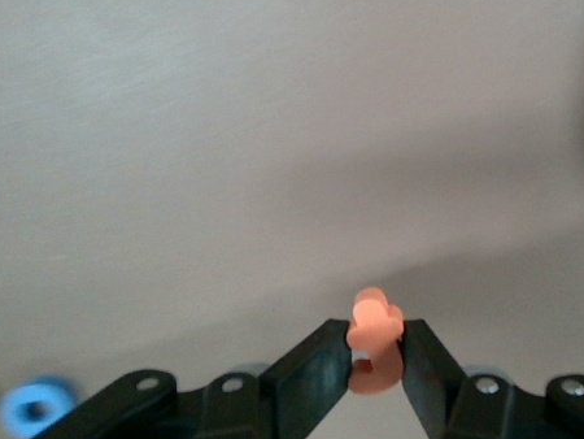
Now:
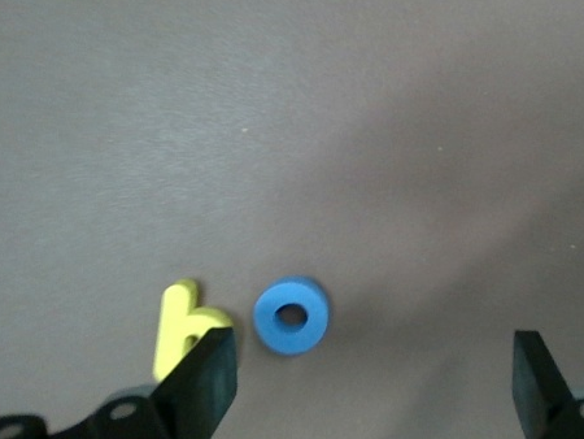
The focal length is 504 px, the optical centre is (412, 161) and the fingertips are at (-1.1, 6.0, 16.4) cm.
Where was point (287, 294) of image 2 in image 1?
[36, 393]
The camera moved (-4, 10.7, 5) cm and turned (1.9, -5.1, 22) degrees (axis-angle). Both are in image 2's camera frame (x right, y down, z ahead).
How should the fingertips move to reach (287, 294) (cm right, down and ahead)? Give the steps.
Same point in image 1: (36, 393)
Lens distortion: small
Corrected for the turn = (36, 393) rotated by (-1.9, 5.1, -22) degrees = (205, 513)
Shift in y = 513 - 294 = 219 px
Pixels from centre = 513 - 161 = 352 px
Depth = (focal length × move down - pixels from centre × move ahead) / shift = (504 × 10.7 - 352 × 5) / 219 = (5392.8 - 1760) / 219 = 3632.8 / 219 = 16.6 cm
Right of the camera = (x - centre x) × depth / focal length = (287 - 412) × 16.6 / 504 = -4.1 cm
Down from the camera = (y - centre y) × depth / focal length = (294 - 161) × 16.6 / 504 = 4.4 cm
Offset = (right, down, depth) - fingertips = (-4.1, 4.4, 16.6) - (-1.1, 6.0, 16.4) = (-3.0, -1.6, 0.2) cm
Between the fingers? maybe
